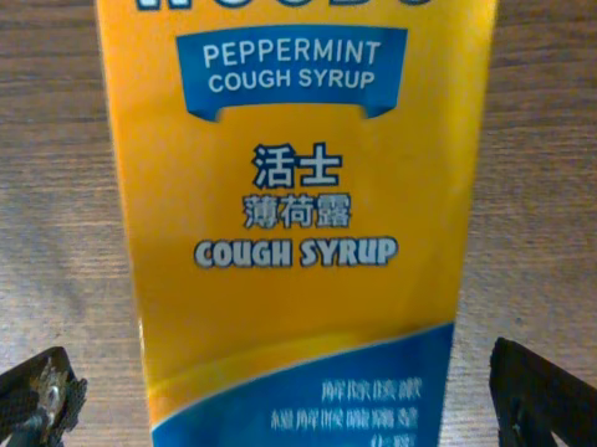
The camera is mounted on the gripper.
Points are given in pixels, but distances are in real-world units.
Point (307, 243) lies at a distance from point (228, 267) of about 13 millimeters.
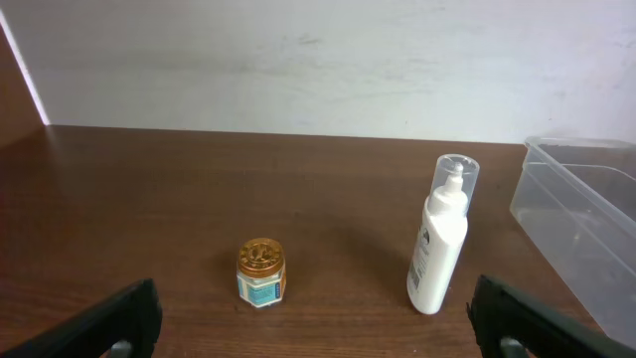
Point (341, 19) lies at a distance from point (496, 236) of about 405 millimeters.
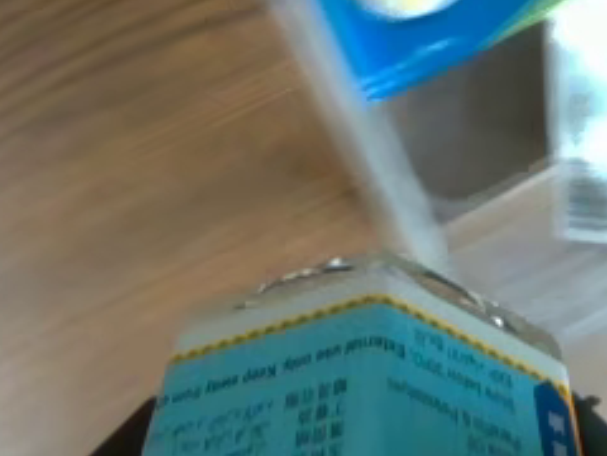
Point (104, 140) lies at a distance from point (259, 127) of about 47 millimeters.
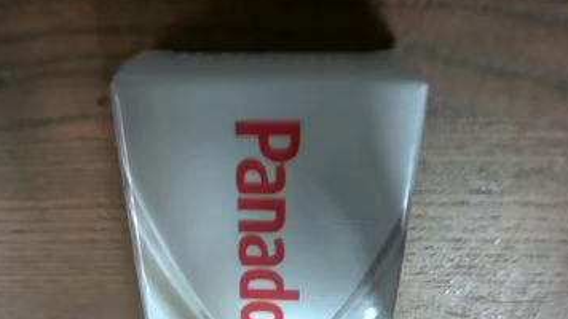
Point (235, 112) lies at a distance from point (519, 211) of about 72 millimeters.
